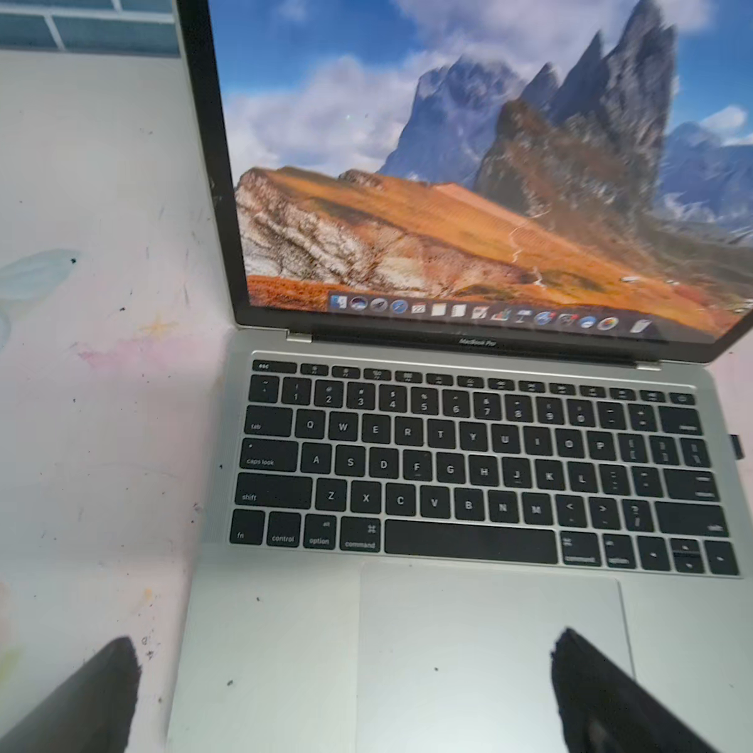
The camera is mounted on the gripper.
end effector move to the laptop (L/R, U/D, F/B) (cm) = 8.2 to the right, 7.9 up, 14.9 forward
the keyboard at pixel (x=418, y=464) left-right offset from the jaws (cm) = 4.2 to the right
approach-axis distance from the fingertips to the keyboard (cm) = 13.6
